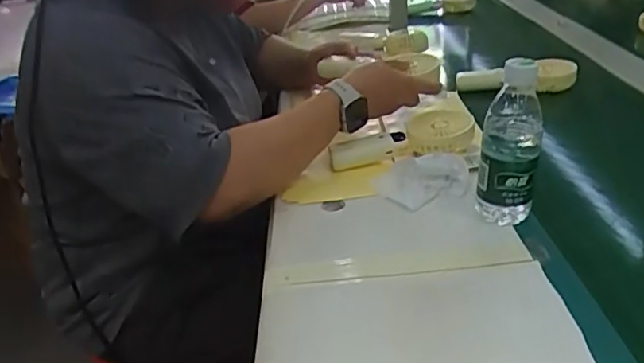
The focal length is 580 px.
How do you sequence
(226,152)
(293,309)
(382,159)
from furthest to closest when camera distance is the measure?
(382,159) > (226,152) > (293,309)

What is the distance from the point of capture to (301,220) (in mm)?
688

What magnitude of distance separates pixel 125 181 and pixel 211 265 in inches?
5.81

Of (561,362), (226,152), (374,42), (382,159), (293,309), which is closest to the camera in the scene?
(561,362)

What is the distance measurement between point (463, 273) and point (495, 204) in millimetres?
99

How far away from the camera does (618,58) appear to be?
1.263 meters

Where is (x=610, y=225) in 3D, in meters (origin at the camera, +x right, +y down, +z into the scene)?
(0.312, 0.048, 0.630)

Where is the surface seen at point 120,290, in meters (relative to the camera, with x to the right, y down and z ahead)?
(-0.270, 0.147, 0.780)

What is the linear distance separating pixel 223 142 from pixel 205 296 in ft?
0.697

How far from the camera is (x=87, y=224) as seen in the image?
75.8 cm

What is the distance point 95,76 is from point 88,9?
5.00 inches

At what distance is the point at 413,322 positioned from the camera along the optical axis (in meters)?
0.524

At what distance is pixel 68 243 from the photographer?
0.790 meters

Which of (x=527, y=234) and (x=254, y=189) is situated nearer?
(x=527, y=234)

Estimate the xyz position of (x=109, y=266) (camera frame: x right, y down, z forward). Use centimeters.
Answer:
(-28.6, 11.4, 78.2)

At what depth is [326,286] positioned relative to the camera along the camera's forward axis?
1.896 ft

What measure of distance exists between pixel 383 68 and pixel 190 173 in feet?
0.928

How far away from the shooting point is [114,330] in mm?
799

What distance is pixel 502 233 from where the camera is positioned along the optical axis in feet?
2.053

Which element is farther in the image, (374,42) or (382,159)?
(374,42)

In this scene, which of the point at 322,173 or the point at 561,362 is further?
the point at 322,173

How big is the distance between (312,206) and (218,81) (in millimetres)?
327

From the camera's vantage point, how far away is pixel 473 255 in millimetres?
596
